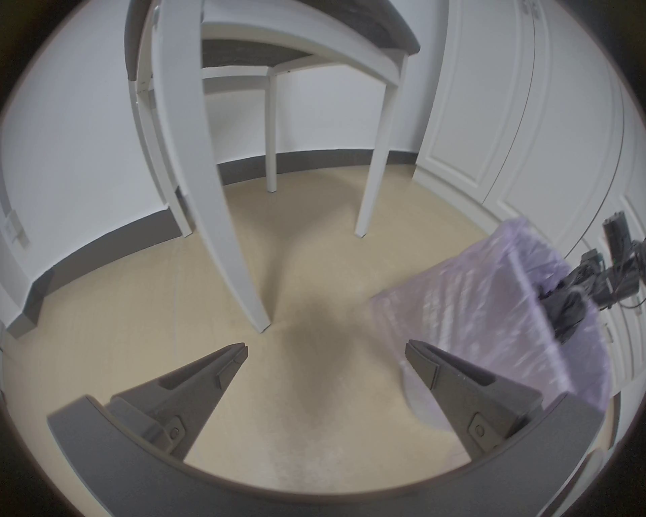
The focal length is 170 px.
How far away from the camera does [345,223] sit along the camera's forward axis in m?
0.498

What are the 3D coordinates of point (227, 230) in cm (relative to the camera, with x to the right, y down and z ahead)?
(-7.7, -2.4, 13.1)

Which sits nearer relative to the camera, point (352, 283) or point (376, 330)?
point (376, 330)

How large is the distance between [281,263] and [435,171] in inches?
32.50

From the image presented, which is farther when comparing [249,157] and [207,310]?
[249,157]

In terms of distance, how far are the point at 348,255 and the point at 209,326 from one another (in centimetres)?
33.0

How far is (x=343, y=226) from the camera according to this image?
1.608 ft

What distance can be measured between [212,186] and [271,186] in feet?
1.757

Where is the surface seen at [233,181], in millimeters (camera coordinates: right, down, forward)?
(-366, -323, 639)

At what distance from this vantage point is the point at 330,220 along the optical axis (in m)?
0.504

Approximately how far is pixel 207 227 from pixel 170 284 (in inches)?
12.83

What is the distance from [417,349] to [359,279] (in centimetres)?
29.1

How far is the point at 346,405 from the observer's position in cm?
20.8

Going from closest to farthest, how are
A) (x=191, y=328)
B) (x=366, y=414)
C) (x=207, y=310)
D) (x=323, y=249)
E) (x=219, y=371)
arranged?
(x=219, y=371), (x=366, y=414), (x=191, y=328), (x=207, y=310), (x=323, y=249)

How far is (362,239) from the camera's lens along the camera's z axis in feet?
1.495

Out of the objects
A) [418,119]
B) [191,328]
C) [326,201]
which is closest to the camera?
[191,328]

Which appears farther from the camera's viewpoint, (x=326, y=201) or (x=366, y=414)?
(x=326, y=201)

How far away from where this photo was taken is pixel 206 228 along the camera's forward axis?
116 millimetres

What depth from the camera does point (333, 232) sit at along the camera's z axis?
467mm

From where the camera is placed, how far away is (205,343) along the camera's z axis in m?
0.245

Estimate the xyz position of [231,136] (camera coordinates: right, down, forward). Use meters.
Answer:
(-0.335, -0.458, 0.519)

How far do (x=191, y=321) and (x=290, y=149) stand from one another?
71.9 cm

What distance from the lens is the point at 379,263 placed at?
0.404 m
